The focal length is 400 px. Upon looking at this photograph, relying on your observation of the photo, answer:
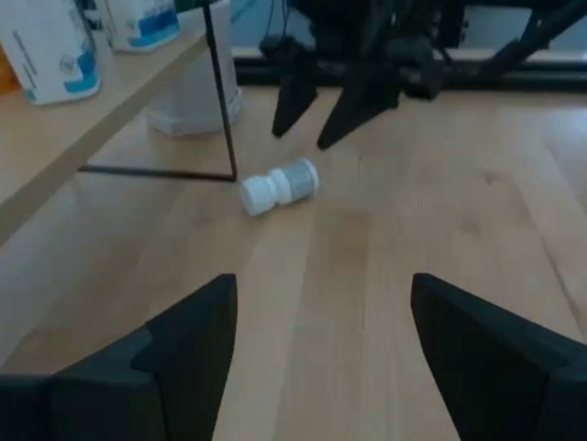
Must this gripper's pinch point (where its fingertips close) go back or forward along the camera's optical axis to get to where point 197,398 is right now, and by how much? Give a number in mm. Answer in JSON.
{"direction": "back", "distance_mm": 34}

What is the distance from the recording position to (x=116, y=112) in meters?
0.214

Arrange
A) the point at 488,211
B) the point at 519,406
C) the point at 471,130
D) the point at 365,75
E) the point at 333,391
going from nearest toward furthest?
the point at 519,406, the point at 333,391, the point at 365,75, the point at 488,211, the point at 471,130

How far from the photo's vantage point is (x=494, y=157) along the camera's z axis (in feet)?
1.381

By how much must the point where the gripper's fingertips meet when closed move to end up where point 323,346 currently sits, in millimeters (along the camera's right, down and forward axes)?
(11, 62, 148)

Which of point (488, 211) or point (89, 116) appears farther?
point (488, 211)

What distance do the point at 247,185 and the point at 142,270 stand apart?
114 mm

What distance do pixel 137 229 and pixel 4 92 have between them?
0.503ft

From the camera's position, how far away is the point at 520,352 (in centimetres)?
6.4

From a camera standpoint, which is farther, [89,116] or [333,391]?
[333,391]

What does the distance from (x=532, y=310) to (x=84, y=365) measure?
0.953 feet

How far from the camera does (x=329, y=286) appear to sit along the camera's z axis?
0.974ft

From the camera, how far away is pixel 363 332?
26.4cm

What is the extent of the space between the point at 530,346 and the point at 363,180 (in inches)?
13.45

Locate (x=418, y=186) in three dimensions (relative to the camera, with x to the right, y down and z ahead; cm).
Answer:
(12.2, -3.3, 38.8)

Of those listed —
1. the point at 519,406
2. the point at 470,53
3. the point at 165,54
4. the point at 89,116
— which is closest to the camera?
the point at 519,406

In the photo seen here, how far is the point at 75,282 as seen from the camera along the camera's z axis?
1.023 feet

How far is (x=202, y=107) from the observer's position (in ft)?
1.525

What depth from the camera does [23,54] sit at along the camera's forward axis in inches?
7.94

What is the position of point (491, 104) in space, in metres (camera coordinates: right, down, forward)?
(0.256, -0.150, 0.515)

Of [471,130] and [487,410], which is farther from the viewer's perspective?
[471,130]

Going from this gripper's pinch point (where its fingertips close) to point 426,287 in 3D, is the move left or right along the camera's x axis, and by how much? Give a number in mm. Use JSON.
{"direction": "right", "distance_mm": 23}

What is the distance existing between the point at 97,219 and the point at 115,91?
0.182 metres

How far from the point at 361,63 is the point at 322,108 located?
215 millimetres

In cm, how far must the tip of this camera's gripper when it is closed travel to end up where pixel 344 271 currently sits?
20.2

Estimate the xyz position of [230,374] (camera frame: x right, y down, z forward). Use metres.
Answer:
(-0.039, 0.096, 0.245)

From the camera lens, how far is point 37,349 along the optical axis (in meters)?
0.265
